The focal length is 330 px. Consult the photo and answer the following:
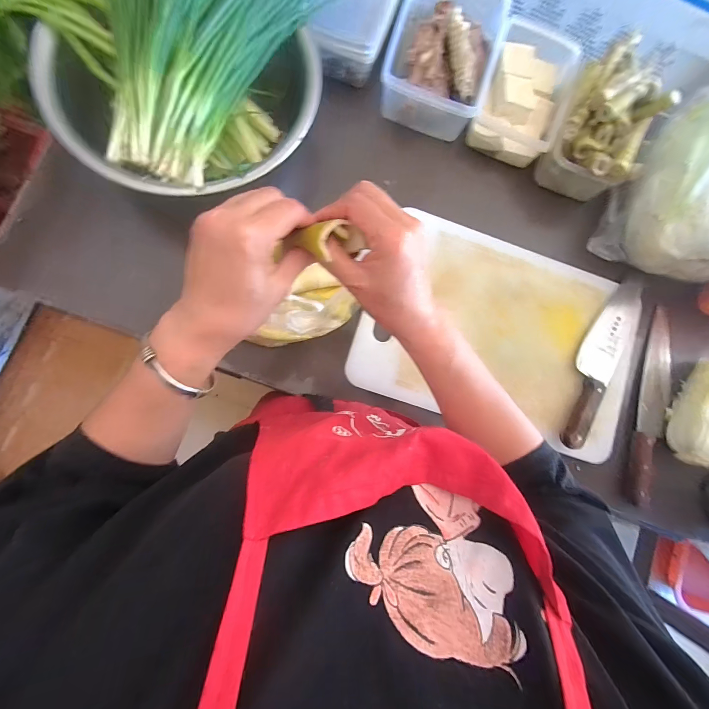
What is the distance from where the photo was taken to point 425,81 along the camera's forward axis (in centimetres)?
50.4

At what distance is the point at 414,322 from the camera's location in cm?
25.6

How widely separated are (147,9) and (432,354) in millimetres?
522

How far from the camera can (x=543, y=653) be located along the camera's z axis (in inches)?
6.31

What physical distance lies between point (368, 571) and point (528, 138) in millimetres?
619

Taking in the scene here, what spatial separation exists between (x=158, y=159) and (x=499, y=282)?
499 millimetres

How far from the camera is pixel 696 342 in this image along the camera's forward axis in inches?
21.66

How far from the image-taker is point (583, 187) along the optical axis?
53.5 centimetres

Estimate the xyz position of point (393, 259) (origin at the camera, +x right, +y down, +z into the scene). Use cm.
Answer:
(2.7, -6.5, 23.0)

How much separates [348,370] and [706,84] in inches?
48.75

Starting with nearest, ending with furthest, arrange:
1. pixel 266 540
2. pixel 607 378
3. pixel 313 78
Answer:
1. pixel 266 540
2. pixel 313 78
3. pixel 607 378

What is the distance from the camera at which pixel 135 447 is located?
24.9 cm

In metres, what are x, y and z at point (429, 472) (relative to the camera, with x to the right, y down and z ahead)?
(0.053, 0.083, 0.233)

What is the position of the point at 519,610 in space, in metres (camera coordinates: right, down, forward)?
(0.087, 0.135, 0.176)

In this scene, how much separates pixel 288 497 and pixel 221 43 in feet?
1.713

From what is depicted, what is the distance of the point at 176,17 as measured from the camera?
0.383 metres

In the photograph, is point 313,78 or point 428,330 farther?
point 313,78

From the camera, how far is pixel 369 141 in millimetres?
584

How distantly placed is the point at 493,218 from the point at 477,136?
14.1cm

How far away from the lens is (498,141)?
523 mm

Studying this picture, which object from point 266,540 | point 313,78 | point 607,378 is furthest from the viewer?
point 607,378

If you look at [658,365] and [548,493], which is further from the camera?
[658,365]

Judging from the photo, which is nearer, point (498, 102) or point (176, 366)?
point (176, 366)
